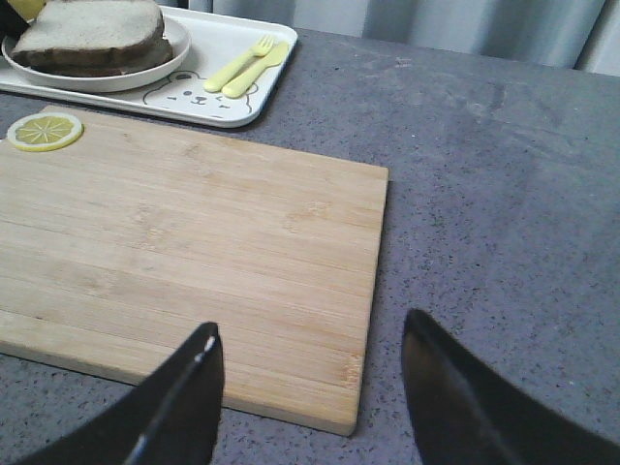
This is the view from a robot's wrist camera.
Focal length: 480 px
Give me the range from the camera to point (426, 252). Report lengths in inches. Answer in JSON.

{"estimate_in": 14.7}

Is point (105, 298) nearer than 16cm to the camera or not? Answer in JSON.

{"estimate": false}

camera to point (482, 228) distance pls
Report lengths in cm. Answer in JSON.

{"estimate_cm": 40.1}

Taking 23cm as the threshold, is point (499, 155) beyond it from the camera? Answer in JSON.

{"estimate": true}

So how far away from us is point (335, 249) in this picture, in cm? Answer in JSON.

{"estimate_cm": 34.6}

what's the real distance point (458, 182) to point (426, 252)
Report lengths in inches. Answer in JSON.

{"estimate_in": 4.2}

